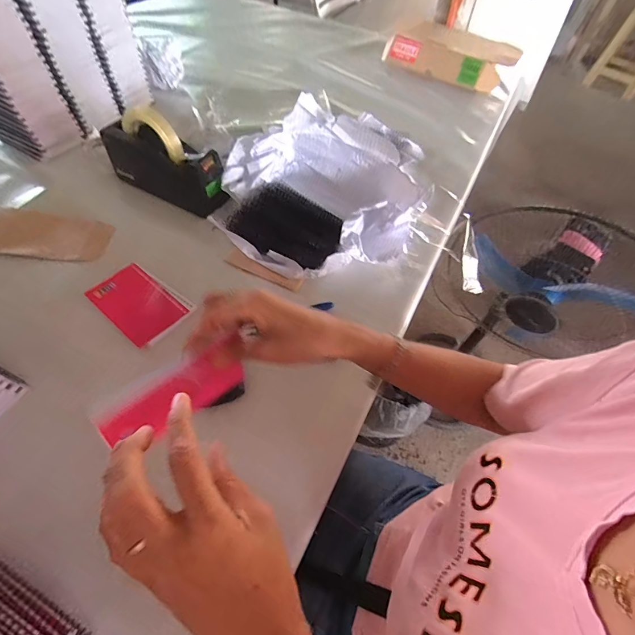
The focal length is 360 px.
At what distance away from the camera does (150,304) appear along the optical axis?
49.0 centimetres

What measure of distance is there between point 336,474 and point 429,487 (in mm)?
208

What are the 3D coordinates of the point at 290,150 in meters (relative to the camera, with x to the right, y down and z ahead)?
(-0.045, -0.280, 0.596)

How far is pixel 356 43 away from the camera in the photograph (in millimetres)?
1070

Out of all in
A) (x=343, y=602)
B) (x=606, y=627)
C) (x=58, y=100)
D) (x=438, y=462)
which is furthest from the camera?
(x=438, y=462)

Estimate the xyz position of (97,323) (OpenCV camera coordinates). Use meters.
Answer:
(-0.288, 0.008, 0.465)

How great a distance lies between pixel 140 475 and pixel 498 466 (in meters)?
0.25

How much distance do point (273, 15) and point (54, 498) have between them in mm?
1363

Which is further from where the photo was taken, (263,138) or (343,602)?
(263,138)

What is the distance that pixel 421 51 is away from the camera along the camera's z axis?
88.5cm

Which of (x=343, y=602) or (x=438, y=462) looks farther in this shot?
(x=438, y=462)

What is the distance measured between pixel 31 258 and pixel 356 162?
0.51 m

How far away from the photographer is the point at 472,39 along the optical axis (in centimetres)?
94.6

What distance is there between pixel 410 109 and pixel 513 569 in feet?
2.90

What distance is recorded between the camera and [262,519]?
0.23m

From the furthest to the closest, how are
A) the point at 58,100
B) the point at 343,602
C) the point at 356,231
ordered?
the point at 58,100, the point at 356,231, the point at 343,602

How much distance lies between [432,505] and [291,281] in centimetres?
33.7

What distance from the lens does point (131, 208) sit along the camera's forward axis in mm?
613

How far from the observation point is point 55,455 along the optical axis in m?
0.38

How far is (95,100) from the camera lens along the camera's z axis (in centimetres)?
66.4

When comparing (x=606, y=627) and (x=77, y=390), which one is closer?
(x=606, y=627)

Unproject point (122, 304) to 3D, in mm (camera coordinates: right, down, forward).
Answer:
(-265, -18, 485)

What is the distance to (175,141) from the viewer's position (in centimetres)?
54.8
